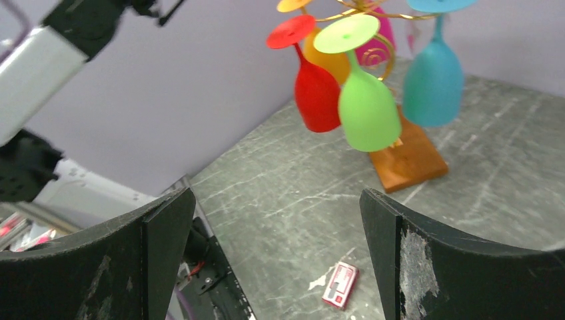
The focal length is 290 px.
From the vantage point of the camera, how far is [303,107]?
475mm

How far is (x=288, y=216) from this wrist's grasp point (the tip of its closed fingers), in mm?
489

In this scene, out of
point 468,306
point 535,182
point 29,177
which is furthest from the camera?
point 535,182

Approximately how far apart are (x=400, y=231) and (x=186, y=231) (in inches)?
3.88

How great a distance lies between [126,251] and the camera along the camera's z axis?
3.44 inches

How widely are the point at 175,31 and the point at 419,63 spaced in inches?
22.29

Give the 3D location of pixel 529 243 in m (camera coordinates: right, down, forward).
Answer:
(0.353, 0.123, 0.418)

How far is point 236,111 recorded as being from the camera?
85.9cm

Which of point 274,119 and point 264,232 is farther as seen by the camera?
point 274,119

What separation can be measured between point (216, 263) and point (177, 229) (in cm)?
53.3

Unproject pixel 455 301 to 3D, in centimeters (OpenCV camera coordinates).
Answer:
(3.9, 3.3, 6.6)

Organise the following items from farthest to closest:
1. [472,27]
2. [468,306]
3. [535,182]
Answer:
1. [472,27]
2. [535,182]
3. [468,306]

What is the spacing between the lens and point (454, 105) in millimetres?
402

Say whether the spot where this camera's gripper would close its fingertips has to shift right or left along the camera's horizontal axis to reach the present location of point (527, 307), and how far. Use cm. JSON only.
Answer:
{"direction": "right", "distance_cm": 4.8}

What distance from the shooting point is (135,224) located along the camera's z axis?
94 millimetres

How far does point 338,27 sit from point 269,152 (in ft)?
1.570

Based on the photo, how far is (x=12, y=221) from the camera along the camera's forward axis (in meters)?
1.092

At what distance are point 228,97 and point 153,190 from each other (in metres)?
0.351

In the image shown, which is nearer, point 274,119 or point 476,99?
point 476,99

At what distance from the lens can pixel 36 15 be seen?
1.798ft

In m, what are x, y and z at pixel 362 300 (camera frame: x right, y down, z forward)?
(0.119, 0.226, 0.458)

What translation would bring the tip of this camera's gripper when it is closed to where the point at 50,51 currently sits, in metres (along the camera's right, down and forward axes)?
(-0.263, -0.140, 0.176)

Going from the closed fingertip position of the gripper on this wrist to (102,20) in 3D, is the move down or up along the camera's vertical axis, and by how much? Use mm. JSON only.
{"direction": "up", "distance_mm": 175}

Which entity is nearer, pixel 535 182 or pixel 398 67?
pixel 535 182

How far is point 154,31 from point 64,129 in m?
0.306

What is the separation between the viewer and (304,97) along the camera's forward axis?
463mm

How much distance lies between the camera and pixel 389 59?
1.606 feet
